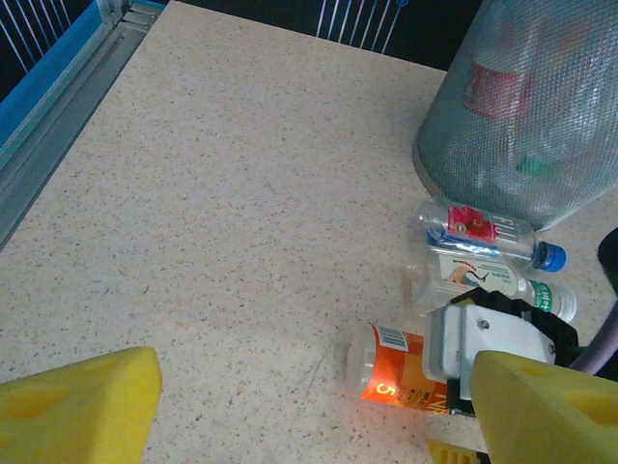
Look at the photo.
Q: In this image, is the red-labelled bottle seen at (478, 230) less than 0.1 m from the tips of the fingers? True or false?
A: False.
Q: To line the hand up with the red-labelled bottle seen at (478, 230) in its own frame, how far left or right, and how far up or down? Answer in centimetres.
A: Right 16.4 cm, down 9.7 cm.
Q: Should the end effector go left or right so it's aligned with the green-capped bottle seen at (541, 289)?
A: Right.
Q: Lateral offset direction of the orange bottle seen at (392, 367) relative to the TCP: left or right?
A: Right.
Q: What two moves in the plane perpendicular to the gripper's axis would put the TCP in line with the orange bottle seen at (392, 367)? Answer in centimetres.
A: Right 5.8 cm, down 14.4 cm.
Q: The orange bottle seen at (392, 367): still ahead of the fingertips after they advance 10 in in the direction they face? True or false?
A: False.
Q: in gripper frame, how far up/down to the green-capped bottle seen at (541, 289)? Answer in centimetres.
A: Down 14.0 cm.
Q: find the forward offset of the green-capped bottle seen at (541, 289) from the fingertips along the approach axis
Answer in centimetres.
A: 23.2 cm.
